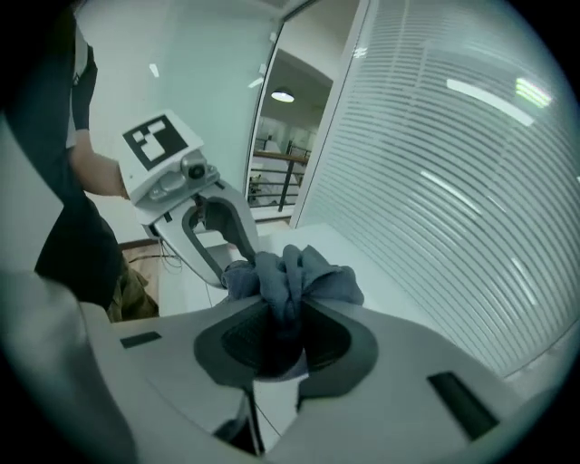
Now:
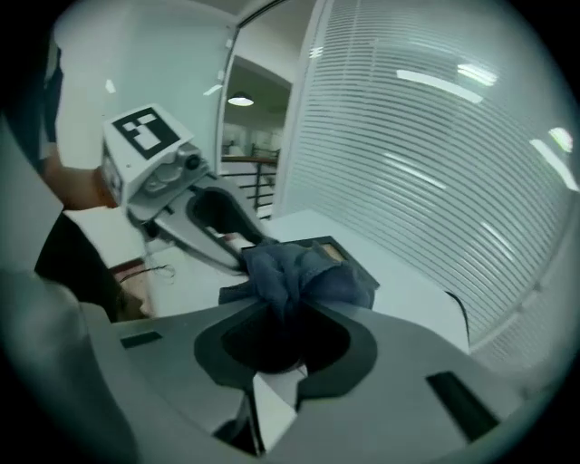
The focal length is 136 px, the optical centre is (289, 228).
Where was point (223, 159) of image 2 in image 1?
[256, 155]
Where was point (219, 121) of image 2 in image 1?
[257, 116]
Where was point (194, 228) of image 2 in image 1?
[186, 239]
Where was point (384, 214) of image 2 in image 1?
[410, 241]
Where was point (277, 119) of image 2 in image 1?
[317, 118]
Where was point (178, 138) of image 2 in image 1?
[185, 146]
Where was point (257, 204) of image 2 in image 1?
[283, 202]
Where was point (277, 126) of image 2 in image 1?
[316, 125]
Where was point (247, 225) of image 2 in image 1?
[243, 240]
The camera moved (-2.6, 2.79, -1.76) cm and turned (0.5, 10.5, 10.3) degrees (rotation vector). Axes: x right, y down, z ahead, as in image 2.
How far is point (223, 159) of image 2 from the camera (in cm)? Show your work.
Same point in image 1: (256, 155)
Lens distortion: too large to triangulate
Depth: about 138.5 cm
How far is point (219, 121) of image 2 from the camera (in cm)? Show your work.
Same point in image 1: (257, 116)
Lens distortion: too large to triangulate
Depth: about 92.1 cm
